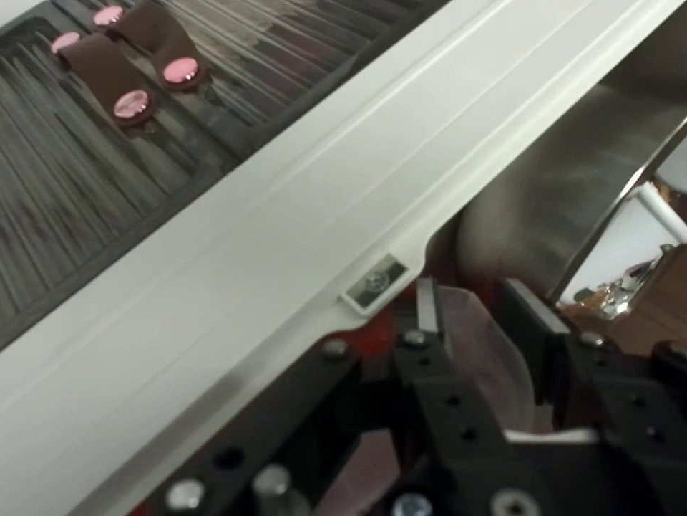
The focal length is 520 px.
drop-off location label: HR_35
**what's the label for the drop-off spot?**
the drop-off label is HR_35.

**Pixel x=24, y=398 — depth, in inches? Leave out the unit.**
6.5

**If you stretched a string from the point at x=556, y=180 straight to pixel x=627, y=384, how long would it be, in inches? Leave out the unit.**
4.7

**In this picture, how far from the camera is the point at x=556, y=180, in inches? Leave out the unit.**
8.0

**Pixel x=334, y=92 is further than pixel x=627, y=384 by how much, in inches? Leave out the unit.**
4.2

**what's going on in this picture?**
a black robot gripper is up close to a white plastic edge with a small screw in it, next to a dark ribbed panel with brown straps and pink shiny studs.

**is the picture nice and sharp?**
no, it's a bit blurry

